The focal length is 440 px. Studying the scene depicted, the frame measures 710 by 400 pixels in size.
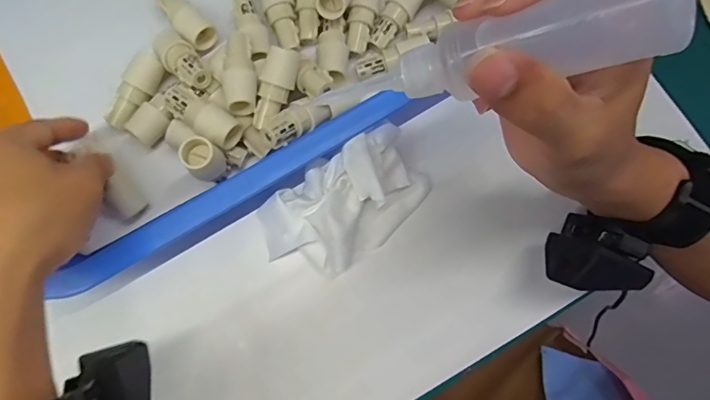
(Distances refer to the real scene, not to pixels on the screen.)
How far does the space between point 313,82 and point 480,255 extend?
0.167 m

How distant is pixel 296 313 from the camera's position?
0.316m

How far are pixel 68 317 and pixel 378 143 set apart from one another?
22.5 cm

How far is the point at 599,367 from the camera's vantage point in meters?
0.466

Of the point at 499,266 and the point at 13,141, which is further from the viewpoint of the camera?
the point at 499,266

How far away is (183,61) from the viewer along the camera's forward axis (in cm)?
29.4

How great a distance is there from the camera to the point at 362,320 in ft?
1.040

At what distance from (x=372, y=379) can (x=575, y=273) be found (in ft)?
0.486

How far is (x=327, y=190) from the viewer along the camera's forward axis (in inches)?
11.70

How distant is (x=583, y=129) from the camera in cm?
16.5

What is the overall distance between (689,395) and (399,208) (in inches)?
19.02

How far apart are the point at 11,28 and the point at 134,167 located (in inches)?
7.78

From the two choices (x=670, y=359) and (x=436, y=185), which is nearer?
(x=436, y=185)

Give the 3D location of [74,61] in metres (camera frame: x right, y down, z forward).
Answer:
(-0.261, -0.128, 0.406)

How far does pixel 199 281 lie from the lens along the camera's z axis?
30.9 cm

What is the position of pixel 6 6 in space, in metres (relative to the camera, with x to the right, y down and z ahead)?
(-0.292, -0.162, 0.367)

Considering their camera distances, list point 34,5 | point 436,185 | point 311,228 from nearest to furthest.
1. point 311,228
2. point 436,185
3. point 34,5

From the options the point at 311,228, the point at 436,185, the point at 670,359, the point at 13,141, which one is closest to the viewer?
the point at 13,141

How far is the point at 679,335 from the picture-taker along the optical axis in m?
0.518

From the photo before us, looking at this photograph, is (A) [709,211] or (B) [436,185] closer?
(A) [709,211]

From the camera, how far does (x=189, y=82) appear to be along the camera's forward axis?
0.951 feet

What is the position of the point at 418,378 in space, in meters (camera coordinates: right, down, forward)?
(0.043, 0.121, 0.303)

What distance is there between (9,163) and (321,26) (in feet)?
0.684
